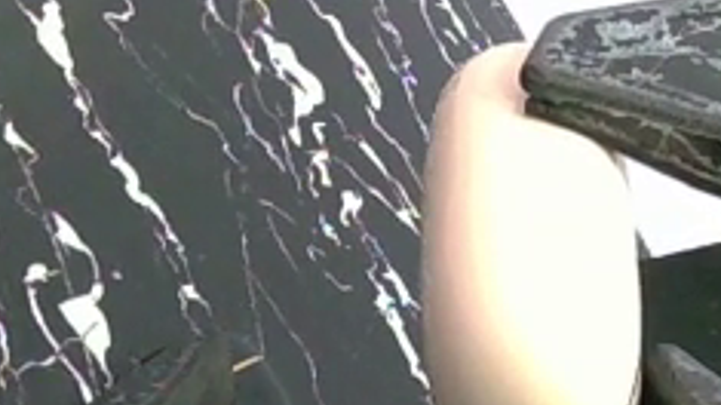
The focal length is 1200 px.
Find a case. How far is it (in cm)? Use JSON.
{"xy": [529, 289], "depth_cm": 11.6}
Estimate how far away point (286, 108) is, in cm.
48.2
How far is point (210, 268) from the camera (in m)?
0.393
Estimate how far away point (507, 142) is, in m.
0.125
